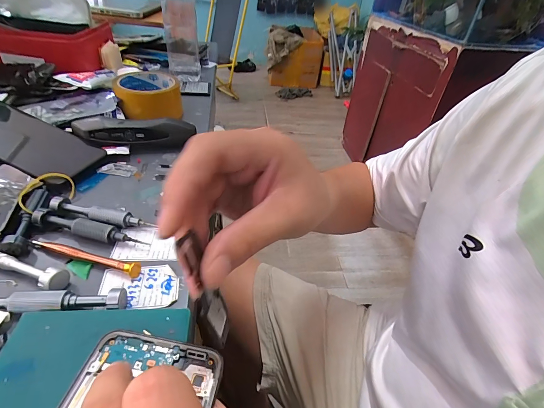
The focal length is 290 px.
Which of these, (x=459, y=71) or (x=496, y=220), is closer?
(x=496, y=220)

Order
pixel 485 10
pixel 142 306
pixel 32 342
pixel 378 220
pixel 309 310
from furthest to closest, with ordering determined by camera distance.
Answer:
pixel 485 10, pixel 309 310, pixel 378 220, pixel 142 306, pixel 32 342

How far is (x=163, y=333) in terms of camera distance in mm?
193

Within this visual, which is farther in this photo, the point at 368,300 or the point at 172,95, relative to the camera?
the point at 368,300

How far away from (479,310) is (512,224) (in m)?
0.074

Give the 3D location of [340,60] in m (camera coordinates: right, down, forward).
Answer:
(0.579, -1.214, 2.479)

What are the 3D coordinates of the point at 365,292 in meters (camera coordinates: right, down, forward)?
(0.359, 0.340, 1.126)

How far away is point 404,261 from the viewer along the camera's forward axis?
1227mm

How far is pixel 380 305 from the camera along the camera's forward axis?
3.447ft

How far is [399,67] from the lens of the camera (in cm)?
125.1

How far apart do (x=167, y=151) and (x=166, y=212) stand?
0.272 metres

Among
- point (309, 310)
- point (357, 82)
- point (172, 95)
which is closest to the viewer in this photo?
point (172, 95)

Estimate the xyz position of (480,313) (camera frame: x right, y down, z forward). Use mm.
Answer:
(170, 90, 239)

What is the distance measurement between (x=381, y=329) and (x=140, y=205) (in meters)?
0.379

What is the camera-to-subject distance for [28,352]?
17.6 centimetres

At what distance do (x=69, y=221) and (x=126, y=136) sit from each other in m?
0.142

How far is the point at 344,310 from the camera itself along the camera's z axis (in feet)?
1.614

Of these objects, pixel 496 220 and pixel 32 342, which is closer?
pixel 32 342

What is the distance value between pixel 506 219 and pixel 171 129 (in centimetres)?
36.3

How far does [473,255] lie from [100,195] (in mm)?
364

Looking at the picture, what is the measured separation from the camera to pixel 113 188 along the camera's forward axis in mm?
321

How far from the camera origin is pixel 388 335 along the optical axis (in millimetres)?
382

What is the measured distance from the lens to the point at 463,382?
0.245 meters
